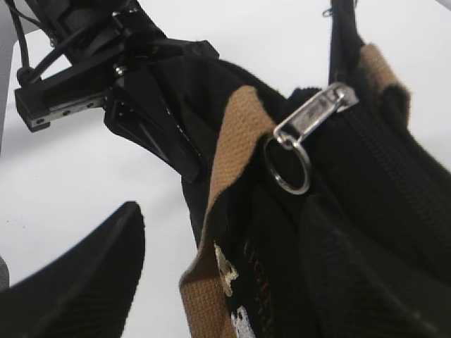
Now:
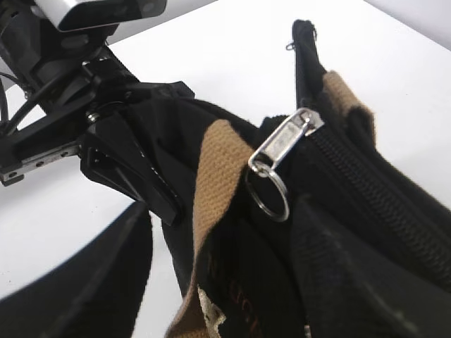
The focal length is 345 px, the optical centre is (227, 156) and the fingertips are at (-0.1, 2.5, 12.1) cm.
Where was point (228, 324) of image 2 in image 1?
[240, 281]
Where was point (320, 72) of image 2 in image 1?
[358, 44]
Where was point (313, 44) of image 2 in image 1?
[353, 12]
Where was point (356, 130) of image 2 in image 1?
[390, 109]
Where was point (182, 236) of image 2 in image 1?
[201, 194]
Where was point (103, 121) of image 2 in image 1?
[131, 75]
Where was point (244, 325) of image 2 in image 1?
[255, 285]
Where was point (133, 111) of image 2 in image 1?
[160, 67]
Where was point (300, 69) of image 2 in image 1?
[337, 40]
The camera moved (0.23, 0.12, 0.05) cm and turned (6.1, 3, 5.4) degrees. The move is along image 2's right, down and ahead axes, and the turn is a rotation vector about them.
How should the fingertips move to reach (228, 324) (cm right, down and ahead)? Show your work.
Same point in image 1: (240, 281)
Lens distortion: small
Corrected for the turn = (240, 281) rotated by (-6.1, -3, -5.4) degrees = (236, 323)
Shift in x = 236 - 228 = 8 px, too small to triangulate
Depth by eye ~ 17.9 cm
Right of the camera = (x - centre x) * depth / focal length = (228 - 227) * 17.9 / 345 = 0.1 cm
Down from the camera = (y - centre y) * depth / focal length = (324 - 156) * 17.9 / 345 = 8.7 cm
From the fingertips = (right, down, depth) - fingertips = (0.1, 8.7, 17.9) - (-0.1, 2.5, 12.1) = (0.2, 6.2, 5.8) cm
Between the fingers? no
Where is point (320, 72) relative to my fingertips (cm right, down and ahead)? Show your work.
Same point in image 1: (358, 44)
Lens distortion: small
Corrected for the turn = (358, 44) rotated by (-6.1, -3, -5.4) degrees = (325, 75)
Shift in x = 325 - 320 = 5 px, too small to triangulate
Depth by eye ~ 13.4 cm
Right of the camera = (x - centre x) * depth / focal length = (320 - 227) * 13.4 / 345 = 3.6 cm
Down from the camera = (y - centre y) * depth / focal length = (72 - 156) * 13.4 / 345 = -3.3 cm
From the fingertips = (right, down, depth) - fingertips = (3.6, -3.3, 13.4) - (-0.1, 2.5, 12.1) = (3.7, -5.8, 1.3) cm
Between the fingers? no
